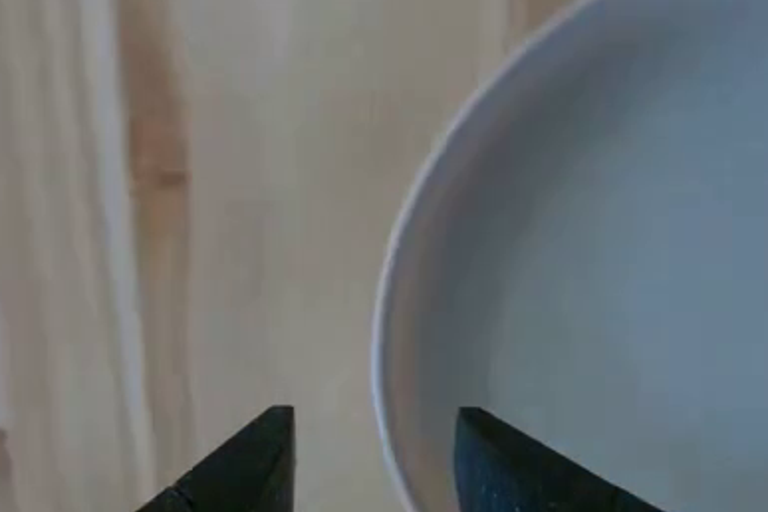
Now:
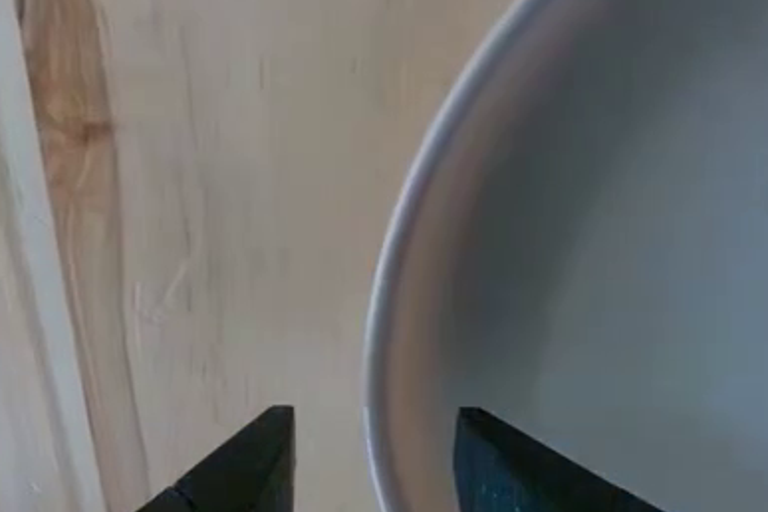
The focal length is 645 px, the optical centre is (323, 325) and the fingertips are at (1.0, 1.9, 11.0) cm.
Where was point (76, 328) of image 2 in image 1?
[145, 332]
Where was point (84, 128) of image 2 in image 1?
[162, 176]
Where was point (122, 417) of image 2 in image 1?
[177, 404]
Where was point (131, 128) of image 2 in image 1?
[198, 178]
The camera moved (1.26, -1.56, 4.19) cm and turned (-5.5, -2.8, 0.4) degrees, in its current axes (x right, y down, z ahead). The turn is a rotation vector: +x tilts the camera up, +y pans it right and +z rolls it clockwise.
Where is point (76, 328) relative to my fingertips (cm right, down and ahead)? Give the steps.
Match in image 1: (145, 332)
Lens distortion: small
Without the rotation = (145, 332) rotated by (5.5, 2.8, -0.4) degrees = (178, 271)
Parallax in x = 178 - 76 = 102 px
Pixels from centre = 178 - 323 = -145 px
Depth = (focal length * move right - pixels from centre * move ahead) / parallax = (645 * 1.26 - (-145) * 4.19) / 102 = (812.7 - (-607.55)) / 102 = 1420.25 / 102 = 13.9 cm
Right of the camera = (x - centre x) * depth / focal length = (76 - 323) * 13.9 / 645 = -5.3 cm
Down from the camera = (y - centre y) * depth / focal length = (328 - 325) * 13.9 / 645 = 0.1 cm
Offset = (right, down, depth) - fingertips = (-5.3, 0.1, 13.9) - (1.0, 1.9, 11.0) = (-6.3, -1.8, 2.9) cm
Is that point where the fingertips would close? no
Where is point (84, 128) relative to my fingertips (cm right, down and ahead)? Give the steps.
Match in image 1: (162, 176)
Lens distortion: small
Without the rotation = (162, 176) rotated by (5.5, 2.8, -0.4) degrees = (190, 112)
Parallax in x = 190 - 84 = 106 px
Pixels from centre = 190 - 323 = -133 px
Depth = (focal length * move right - pixels from centre * move ahead) / parallax = (645 * 1.26 - (-133) * 4.19) / 106 = (812.7 - (-557.27)) / 106 = 1369.97 / 106 = 12.9 cm
Right of the camera = (x - centre x) * depth / focal length = (84 - 323) * 12.9 / 645 = -4.8 cm
Down from the camera = (y - centre y) * depth / focal length = (128 - 325) * 12.9 / 645 = -3.9 cm
Offset = (right, down, depth) - fingertips = (-4.8, -3.9, 12.9) - (1.0, 1.9, 11.0) = (-5.8, -5.8, 1.9) cm
Is that point where the fingertips would close? no
